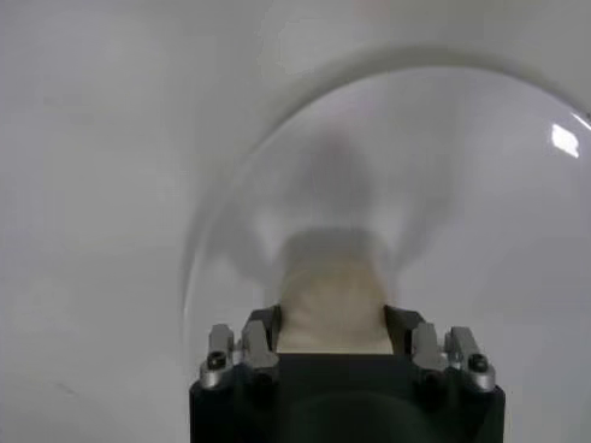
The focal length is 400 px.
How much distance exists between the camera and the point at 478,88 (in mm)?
240

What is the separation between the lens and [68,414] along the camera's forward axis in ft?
0.827

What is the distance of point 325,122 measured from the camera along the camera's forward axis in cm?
23.9

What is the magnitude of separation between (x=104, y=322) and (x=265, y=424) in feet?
0.550

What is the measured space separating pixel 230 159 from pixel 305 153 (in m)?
0.049

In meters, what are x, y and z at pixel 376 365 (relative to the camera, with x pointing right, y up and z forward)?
(0.032, -0.057, 0.155)

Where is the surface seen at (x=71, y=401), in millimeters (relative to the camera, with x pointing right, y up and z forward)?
(-140, -113, 252)

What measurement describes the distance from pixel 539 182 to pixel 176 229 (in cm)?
24.0

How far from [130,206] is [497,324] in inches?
10.04

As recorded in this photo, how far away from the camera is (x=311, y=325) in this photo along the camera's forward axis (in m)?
0.231

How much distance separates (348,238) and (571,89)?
0.614ft

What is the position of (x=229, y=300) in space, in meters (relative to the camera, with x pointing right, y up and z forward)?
(-0.041, -0.049, 0.248)

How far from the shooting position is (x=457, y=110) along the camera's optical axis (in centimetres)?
24.4

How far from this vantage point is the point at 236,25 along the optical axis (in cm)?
25.1

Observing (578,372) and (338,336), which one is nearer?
(338,336)

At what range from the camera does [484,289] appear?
0.859ft

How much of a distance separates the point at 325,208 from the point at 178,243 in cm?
9.5

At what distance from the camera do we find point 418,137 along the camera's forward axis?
247 millimetres

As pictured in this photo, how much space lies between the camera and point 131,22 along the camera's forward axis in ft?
0.814
